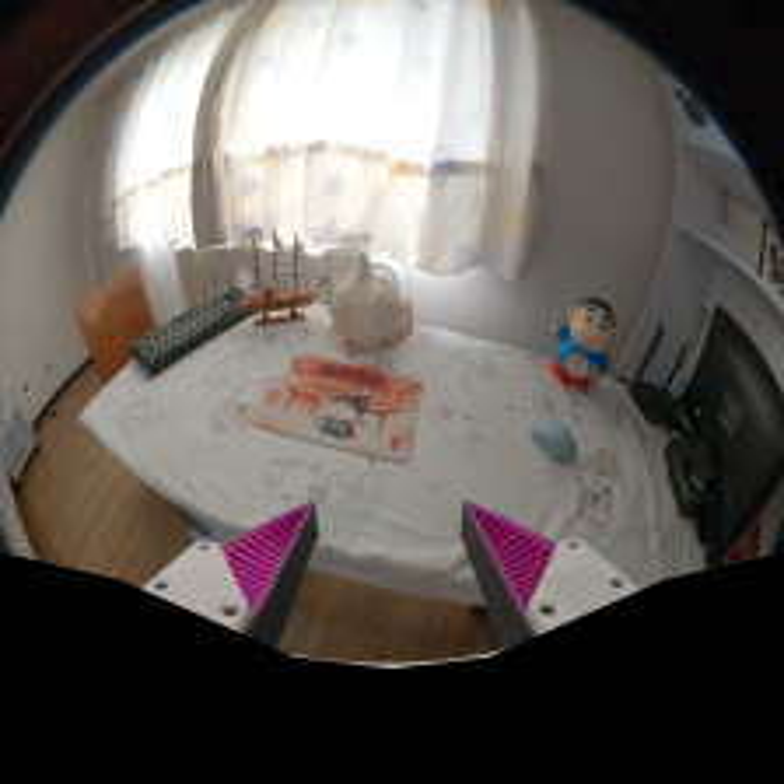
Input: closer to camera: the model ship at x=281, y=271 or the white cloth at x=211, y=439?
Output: The white cloth, it seems.
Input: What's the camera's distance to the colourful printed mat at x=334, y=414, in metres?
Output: Around 0.498 metres.
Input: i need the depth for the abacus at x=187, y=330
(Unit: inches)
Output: I'd estimate 22.3 inches.
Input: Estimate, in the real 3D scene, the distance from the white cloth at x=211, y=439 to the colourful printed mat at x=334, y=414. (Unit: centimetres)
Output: About 20.9 centimetres apart.
